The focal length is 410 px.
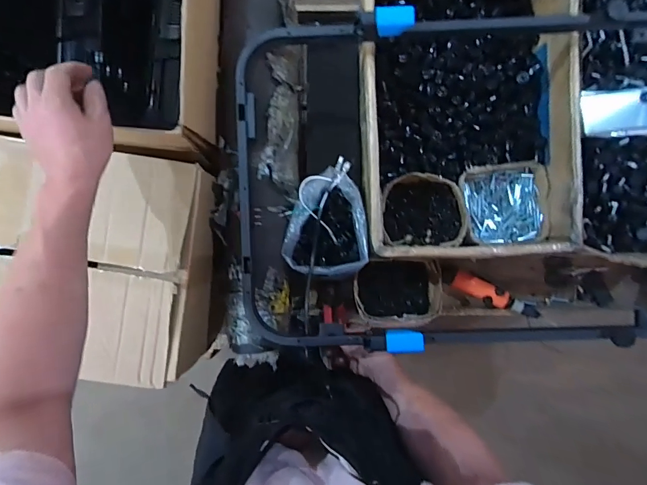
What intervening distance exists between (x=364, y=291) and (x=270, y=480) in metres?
0.486

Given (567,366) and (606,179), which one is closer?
(606,179)

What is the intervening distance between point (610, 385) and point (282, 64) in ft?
4.170

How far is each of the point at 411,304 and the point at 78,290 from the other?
59.5 centimetres

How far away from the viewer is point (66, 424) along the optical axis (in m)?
0.393

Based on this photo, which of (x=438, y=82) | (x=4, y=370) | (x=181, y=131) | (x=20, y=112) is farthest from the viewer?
(x=438, y=82)

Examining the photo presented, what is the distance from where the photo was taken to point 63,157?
0.450 m

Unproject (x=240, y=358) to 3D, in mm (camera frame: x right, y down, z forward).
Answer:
(-141, 197, 686)

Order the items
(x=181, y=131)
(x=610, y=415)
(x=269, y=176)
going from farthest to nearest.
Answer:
(x=610, y=415) → (x=269, y=176) → (x=181, y=131)

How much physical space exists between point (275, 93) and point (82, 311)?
420 mm

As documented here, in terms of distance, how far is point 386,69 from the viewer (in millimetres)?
761

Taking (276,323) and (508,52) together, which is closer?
(276,323)

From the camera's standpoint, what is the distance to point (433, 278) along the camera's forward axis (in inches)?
31.98

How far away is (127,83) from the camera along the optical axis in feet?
2.585

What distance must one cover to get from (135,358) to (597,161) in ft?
2.891

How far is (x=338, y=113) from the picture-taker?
0.792 metres

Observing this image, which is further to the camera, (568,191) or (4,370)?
(568,191)

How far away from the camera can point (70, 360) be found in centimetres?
41.7

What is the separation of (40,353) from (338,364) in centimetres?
50.1

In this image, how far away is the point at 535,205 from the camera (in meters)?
0.775

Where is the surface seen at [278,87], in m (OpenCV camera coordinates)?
(-0.073, -0.249, 0.654)

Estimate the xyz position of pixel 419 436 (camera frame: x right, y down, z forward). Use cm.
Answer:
(12.9, 26.2, 54.9)

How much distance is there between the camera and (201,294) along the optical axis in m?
0.676
